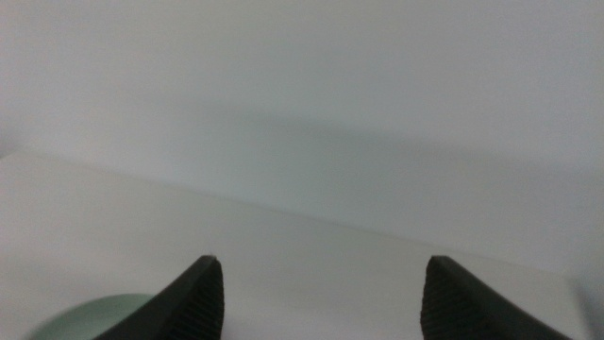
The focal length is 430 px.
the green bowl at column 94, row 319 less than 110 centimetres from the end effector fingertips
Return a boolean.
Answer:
True
